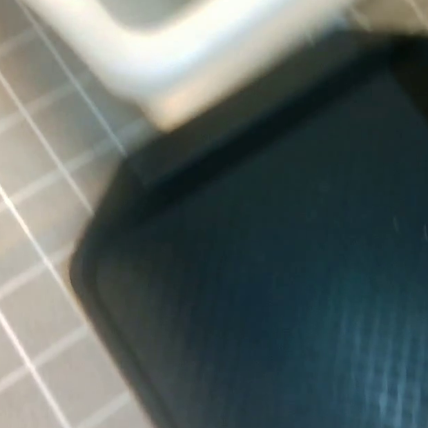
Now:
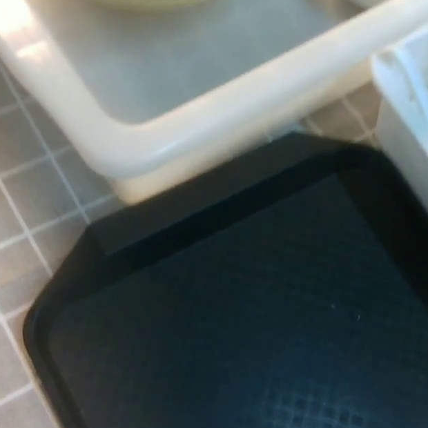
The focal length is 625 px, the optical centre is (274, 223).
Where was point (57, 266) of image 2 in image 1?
[96, 201]
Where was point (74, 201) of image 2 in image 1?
[106, 129]
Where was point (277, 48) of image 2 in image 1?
out of view
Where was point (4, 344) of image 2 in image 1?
[52, 287]
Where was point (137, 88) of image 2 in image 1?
out of view
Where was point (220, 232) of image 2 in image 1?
[265, 151]
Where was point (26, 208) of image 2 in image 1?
[57, 143]
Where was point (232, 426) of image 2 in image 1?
[296, 356]
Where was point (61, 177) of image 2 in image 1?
[89, 106]
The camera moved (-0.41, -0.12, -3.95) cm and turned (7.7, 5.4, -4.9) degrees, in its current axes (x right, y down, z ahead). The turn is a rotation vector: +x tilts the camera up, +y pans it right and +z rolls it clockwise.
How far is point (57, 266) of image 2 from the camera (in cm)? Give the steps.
Same point in image 1: (96, 201)
Lens distortion: small
Without the rotation = (96, 201) rotated by (-7.7, -5.4, 4.9) degrees = (29, 268)
Parallax in x = 29 - 57 = -28 px
Pixels from centre = 29 - 274 = -245 px
Depth = (focal length * move right - pixels from centre * move ahead) / parallax = (625 * (-0.41) - (-245) * (-3.95)) / (-28) = (-256.25 - 967.75) / (-28) = -1224 / (-28) = 43.7 cm
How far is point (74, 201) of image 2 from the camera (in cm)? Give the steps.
Same point in image 1: (106, 129)
Lens distortion: small
Without the rotation = (106, 129) rotated by (-7.7, -5.4, 4.9) degrees = (49, 195)
Parallax in x = 49 - 74 = -25 px
Pixels from centre = 49 - 274 = -225 px
Depth = (focal length * move right - pixels from centre * move ahead) / parallax = (625 * (-0.41) - (-225) * (-3.95)) / (-25) = (-256.25 - 888.75) / (-25) = -1145 / (-25) = 45.8 cm
